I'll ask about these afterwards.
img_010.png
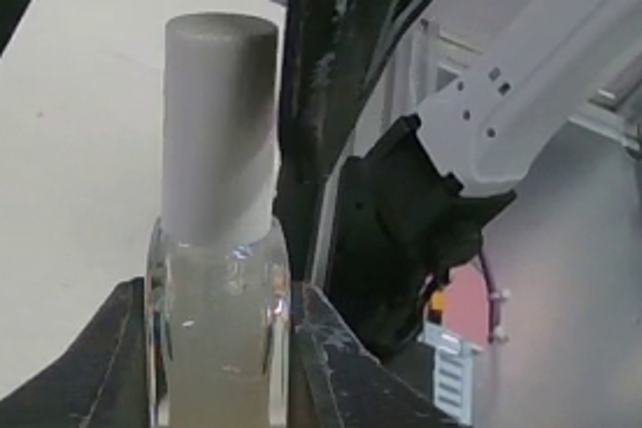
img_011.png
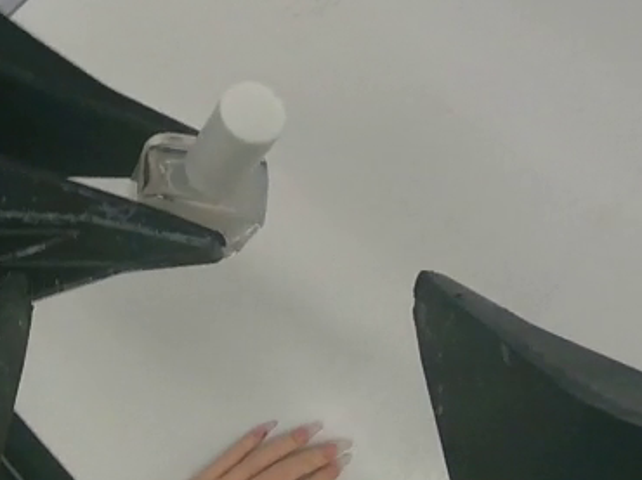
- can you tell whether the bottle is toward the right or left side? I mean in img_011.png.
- left
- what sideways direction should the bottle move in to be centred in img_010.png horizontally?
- right
